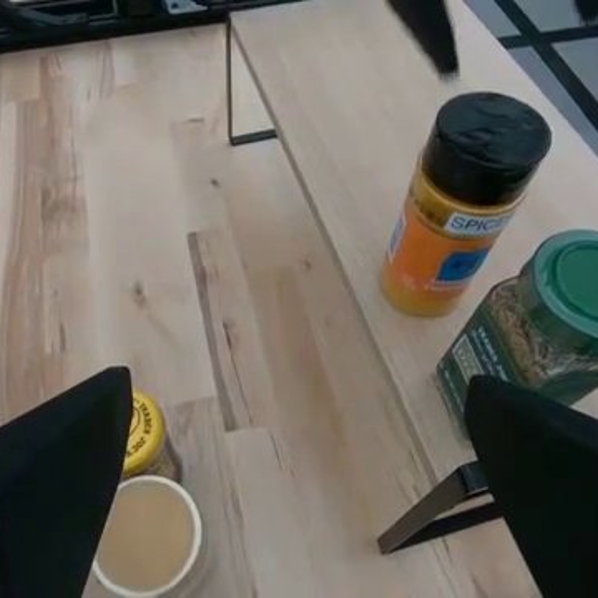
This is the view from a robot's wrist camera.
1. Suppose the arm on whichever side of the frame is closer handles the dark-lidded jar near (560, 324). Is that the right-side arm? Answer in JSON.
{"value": "yes"}
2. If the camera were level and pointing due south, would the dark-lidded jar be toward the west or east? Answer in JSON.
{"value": "west"}
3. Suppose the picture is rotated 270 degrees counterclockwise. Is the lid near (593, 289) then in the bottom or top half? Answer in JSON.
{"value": "bottom"}
